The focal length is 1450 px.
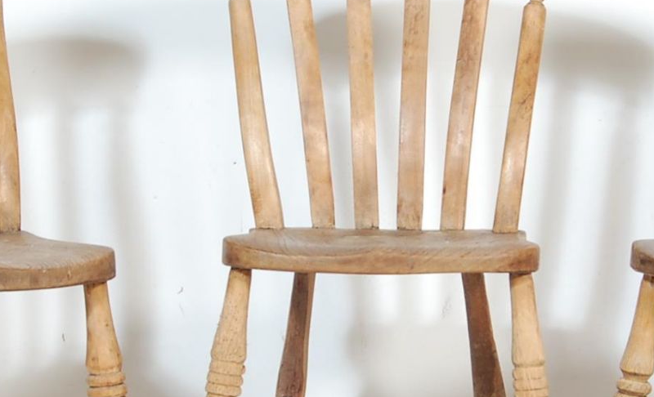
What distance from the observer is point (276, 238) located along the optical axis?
199cm

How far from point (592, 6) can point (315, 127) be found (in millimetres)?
623

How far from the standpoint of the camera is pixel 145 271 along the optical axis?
2534 millimetres

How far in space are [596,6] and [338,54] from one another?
452 mm

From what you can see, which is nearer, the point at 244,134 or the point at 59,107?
the point at 244,134

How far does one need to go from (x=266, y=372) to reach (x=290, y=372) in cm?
25

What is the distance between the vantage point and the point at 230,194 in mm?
2521

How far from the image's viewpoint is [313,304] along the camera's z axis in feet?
8.38

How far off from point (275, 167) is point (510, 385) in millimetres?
595

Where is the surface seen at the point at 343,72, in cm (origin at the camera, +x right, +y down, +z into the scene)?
(3, -22, 252)

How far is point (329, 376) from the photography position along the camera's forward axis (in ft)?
8.38

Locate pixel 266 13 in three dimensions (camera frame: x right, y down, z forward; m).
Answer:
(-0.10, -0.32, 2.52)

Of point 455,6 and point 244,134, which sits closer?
point 244,134

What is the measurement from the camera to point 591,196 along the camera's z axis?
2531 millimetres

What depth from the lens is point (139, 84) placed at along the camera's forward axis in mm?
2528

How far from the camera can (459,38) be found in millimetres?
2374

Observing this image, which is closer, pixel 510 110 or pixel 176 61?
pixel 510 110

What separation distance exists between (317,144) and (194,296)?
48 centimetres

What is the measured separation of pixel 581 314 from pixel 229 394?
837 mm

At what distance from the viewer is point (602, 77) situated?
8.26 ft

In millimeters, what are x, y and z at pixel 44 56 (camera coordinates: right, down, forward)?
(-485, -243, 2518)
